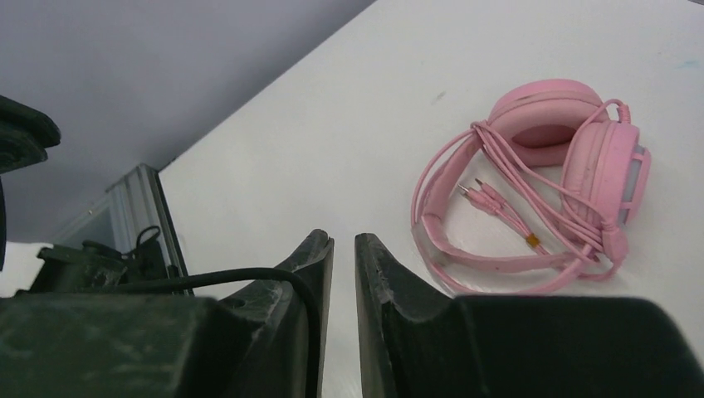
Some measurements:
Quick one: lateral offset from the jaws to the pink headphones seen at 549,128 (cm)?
right by 18.3

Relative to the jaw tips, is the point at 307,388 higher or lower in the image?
lower

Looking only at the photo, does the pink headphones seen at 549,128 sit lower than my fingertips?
no

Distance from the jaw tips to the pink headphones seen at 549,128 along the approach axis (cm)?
17.4

